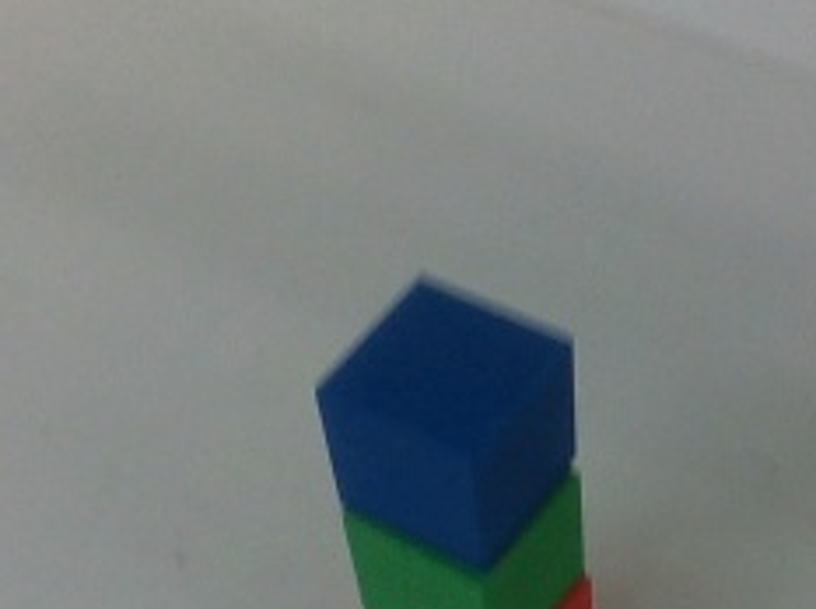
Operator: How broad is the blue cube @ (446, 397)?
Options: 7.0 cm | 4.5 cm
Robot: 7.0 cm
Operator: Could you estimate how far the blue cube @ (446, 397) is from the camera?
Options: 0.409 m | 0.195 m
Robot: 0.409 m
